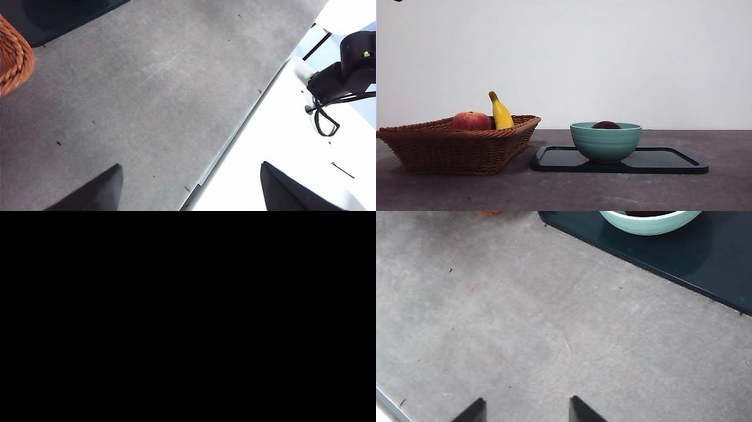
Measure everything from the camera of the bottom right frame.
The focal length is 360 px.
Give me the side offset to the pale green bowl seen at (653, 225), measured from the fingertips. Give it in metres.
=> 0.108 meters right
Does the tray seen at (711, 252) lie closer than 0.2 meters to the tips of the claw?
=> no
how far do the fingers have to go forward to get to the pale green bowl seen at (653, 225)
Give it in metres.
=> about 0.212 meters
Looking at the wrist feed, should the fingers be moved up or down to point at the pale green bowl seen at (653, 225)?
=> up
